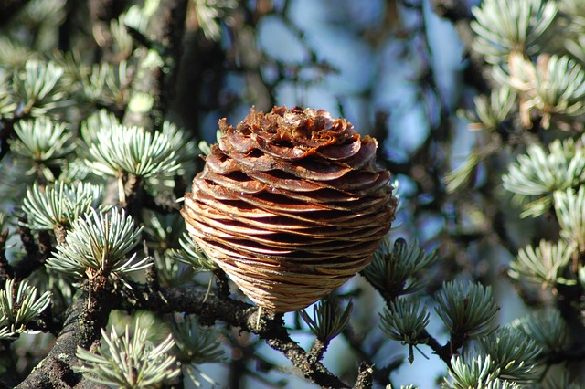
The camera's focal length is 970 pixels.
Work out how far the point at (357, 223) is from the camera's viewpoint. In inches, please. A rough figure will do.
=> 10in
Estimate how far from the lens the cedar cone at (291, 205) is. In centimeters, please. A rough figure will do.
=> 25cm
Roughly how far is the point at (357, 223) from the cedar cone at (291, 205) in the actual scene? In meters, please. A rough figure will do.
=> 0.02m
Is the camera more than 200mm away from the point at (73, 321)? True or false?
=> true
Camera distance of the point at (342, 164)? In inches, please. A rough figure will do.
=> 10in
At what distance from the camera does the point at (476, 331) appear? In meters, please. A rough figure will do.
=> 0.29m
